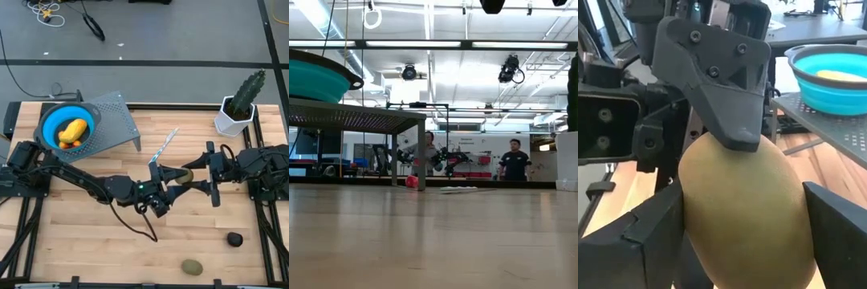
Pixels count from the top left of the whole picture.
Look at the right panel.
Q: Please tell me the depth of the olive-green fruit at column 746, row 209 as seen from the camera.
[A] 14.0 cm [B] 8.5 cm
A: B
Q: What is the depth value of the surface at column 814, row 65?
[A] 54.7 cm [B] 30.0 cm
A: A
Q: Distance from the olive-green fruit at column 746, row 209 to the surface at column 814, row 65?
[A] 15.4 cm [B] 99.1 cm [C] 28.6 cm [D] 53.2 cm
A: D
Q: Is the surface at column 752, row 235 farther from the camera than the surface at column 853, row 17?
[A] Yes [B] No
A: B
